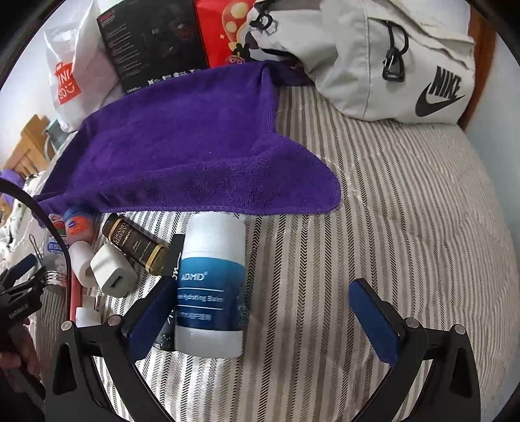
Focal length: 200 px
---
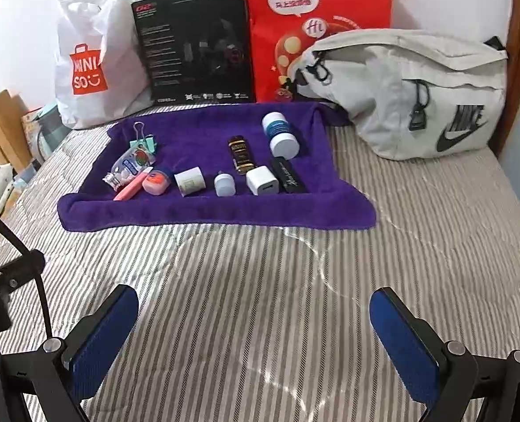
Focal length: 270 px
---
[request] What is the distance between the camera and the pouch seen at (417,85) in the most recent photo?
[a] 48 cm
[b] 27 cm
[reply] b
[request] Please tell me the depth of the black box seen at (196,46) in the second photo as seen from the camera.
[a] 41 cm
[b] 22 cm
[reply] a
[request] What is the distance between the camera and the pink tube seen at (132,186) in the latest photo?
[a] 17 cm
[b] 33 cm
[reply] b
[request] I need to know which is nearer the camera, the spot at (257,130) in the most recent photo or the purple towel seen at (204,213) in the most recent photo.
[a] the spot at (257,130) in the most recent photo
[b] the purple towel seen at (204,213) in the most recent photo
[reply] b
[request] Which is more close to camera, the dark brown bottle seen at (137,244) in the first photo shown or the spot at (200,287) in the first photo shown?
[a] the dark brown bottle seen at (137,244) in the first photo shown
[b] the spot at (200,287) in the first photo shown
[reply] b
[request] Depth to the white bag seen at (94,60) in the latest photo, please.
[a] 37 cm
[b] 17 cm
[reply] a
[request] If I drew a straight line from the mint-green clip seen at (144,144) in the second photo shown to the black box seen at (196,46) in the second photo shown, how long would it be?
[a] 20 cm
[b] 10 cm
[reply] a
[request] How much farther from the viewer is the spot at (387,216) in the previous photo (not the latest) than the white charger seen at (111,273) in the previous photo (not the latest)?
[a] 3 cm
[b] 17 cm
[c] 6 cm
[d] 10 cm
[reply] a
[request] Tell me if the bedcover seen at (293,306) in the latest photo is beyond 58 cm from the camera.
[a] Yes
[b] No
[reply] b
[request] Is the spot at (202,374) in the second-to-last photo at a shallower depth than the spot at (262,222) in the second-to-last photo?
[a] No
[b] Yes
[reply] b
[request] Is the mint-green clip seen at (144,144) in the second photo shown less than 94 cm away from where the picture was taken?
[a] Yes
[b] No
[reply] a
